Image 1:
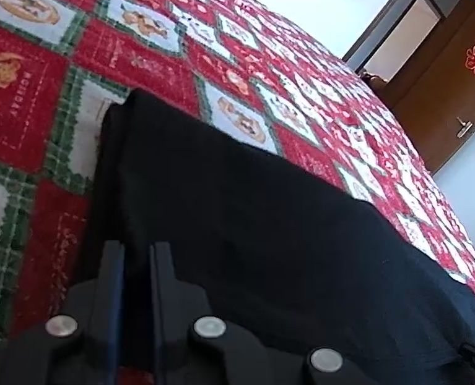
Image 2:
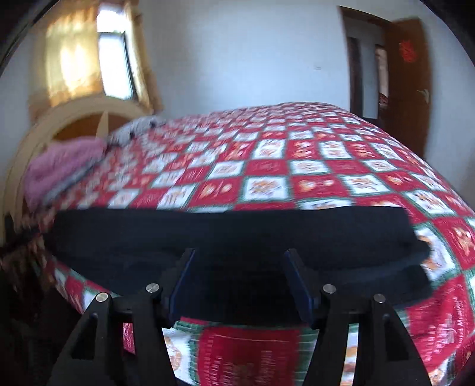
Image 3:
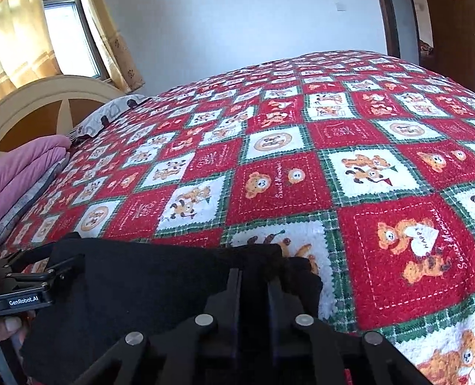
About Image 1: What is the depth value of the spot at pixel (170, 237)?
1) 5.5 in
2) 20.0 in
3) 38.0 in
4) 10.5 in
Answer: 1
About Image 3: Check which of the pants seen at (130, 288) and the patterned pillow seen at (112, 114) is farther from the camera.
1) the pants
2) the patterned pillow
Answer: 2
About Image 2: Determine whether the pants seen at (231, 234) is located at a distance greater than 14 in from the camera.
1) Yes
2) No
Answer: 2
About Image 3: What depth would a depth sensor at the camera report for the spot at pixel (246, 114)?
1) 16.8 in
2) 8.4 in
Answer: 1
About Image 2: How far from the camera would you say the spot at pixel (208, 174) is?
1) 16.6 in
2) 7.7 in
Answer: 1
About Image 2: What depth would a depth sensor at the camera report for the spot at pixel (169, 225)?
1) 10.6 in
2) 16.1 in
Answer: 1
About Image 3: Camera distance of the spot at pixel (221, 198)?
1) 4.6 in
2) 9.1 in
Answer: 2
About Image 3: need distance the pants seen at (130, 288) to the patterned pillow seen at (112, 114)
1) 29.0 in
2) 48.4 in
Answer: 2
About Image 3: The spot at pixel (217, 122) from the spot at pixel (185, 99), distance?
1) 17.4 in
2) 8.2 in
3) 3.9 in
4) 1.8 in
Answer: 1
